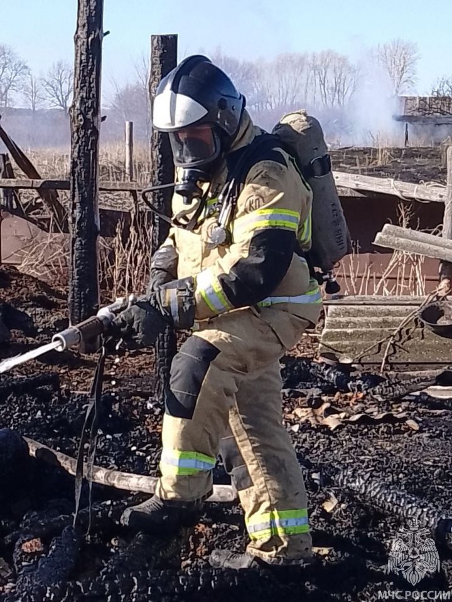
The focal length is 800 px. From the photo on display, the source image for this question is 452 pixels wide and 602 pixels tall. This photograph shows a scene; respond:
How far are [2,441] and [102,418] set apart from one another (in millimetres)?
1253

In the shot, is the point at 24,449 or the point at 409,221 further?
the point at 409,221

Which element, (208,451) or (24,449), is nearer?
(208,451)

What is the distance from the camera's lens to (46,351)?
3.41m

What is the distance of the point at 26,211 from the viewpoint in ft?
38.8

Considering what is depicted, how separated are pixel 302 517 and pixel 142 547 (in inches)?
28.6

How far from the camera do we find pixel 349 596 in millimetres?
3488

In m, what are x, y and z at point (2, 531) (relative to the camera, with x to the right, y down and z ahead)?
(-1.11, 1.15, 4.00)

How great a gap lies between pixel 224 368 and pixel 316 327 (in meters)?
5.29

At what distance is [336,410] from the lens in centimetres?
621

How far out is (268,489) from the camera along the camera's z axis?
355 centimetres

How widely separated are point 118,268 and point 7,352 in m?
2.07

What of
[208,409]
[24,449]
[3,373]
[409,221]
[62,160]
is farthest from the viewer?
[62,160]

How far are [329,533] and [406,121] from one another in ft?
99.2

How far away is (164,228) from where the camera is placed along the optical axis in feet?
20.2

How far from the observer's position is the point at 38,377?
6.46 meters

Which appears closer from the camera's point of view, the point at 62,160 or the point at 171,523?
the point at 171,523

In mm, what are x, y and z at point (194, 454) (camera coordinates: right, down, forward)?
(-133, 642, 3363)

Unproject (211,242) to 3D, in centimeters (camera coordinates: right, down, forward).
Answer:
(-6, -25, 341)

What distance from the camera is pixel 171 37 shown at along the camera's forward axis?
600 cm

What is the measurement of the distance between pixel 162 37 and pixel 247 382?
11.1 ft

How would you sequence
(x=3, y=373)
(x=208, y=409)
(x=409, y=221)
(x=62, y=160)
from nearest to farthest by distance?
(x=208, y=409)
(x=3, y=373)
(x=409, y=221)
(x=62, y=160)

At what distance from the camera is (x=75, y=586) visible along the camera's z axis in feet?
11.0
